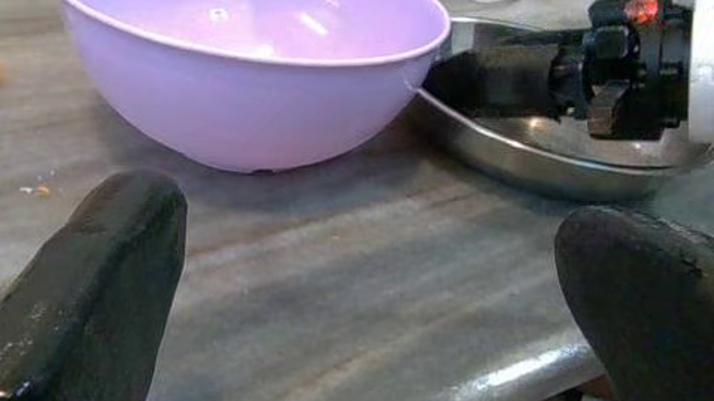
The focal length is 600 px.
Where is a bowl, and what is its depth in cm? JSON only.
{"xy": [277, 38], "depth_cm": 28.8}
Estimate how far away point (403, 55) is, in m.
0.193
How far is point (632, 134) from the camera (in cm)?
24.2
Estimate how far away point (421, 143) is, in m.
0.274
